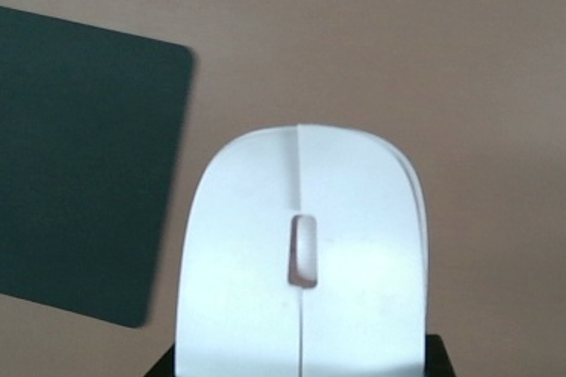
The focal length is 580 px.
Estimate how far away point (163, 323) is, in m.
0.42
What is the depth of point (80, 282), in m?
0.43
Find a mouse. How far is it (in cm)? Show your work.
Pixel: (303, 276)
Edge pixels: (176, 316), (425, 325)
Apparent span = sqrt((425 - 176)**2 + (325 - 316)**2) = 249 px
Actual span ~ 5.7 cm
Depth = focal length * actual span / apparent span = 580 * 5.7 / 249 = 13.3 cm
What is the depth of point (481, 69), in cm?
38.8
